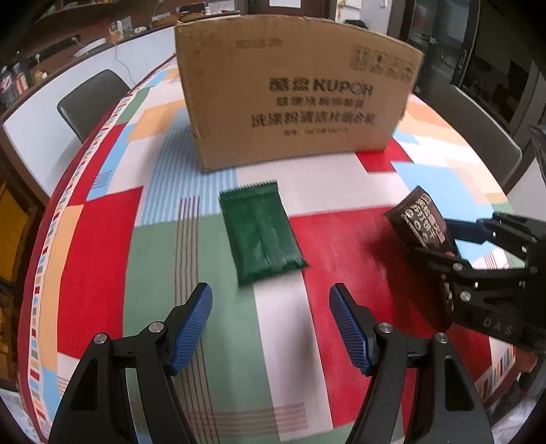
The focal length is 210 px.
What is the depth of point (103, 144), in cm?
25.6
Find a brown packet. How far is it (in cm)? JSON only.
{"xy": [416, 219], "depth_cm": 13.3}
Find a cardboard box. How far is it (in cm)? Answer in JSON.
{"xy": [273, 87], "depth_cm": 13.9}
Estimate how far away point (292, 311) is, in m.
0.14
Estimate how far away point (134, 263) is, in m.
0.15
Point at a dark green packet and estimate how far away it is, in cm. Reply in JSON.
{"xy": [264, 245], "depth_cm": 15.5}
